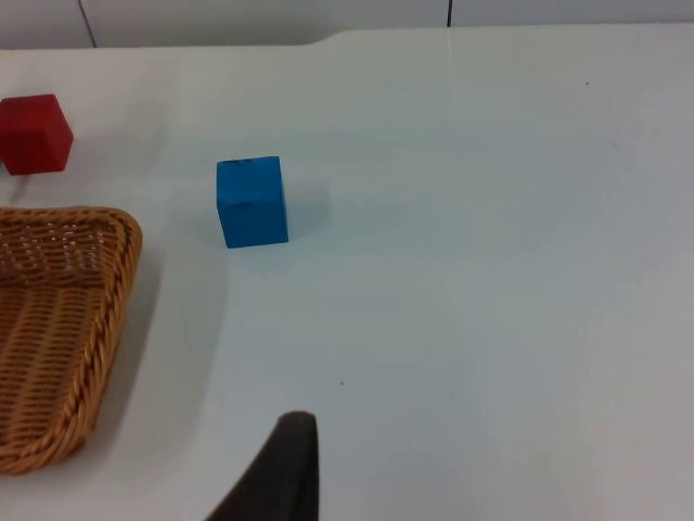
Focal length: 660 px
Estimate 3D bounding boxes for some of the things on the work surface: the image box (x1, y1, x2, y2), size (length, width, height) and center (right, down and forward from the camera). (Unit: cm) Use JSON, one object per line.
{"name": "blue cube", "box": [217, 156, 288, 247], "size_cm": [4.9, 4.7, 5.0], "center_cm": [-7.3, -4.3, 52.4]}

